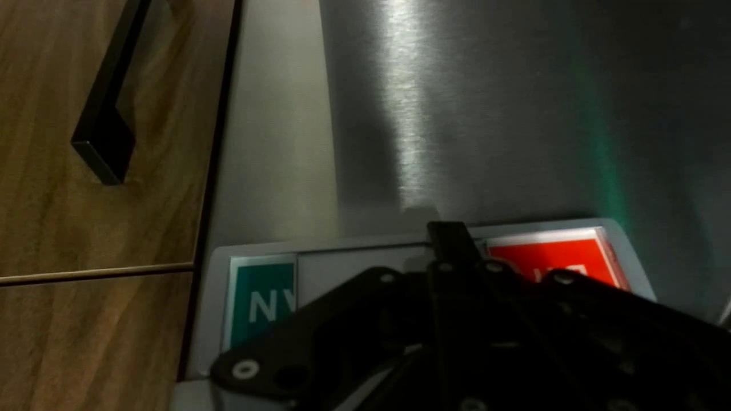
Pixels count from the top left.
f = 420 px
1. please estimate depth for the spot at 178,305
Looks like 0.191 metres.
2. In terms of distance from the camera, does the spot at 590,18 exceed the spot at 304,175? Answer yes or no.
Yes
3. Say which is more distant from the camera: the spot at 171,358 or the spot at 385,19.
The spot at 385,19 is the more distant one.
4. Checking: how far is the spot at 358,43 from my camera right now?
0.268 metres or so.
5. How far away does the spot at 420,27 sit from the point where this was shot?
Estimated at 0.279 metres.
